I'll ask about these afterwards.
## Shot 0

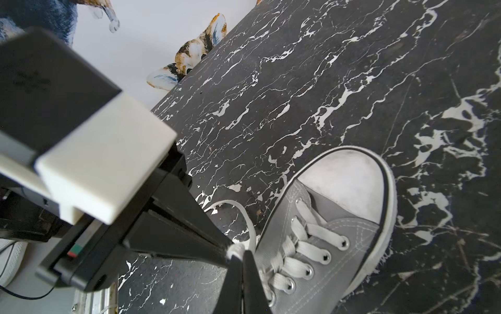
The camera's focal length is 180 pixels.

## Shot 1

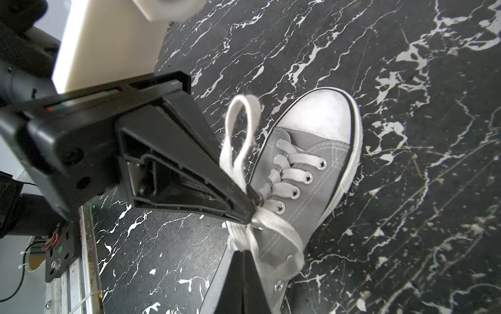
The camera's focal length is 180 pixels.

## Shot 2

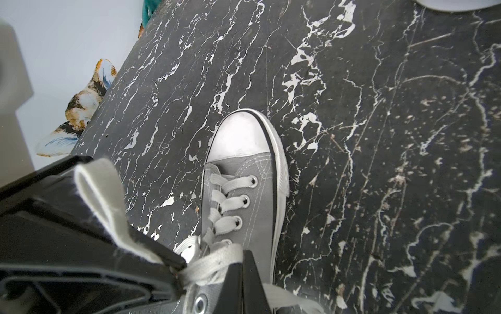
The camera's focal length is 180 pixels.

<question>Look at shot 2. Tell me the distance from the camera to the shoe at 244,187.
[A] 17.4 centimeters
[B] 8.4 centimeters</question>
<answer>[A]</answer>
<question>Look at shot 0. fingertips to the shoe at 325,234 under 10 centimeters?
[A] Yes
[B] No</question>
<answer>[A]</answer>
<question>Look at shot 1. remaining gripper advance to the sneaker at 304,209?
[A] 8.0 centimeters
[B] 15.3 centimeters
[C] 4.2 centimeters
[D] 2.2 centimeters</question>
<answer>[C]</answer>
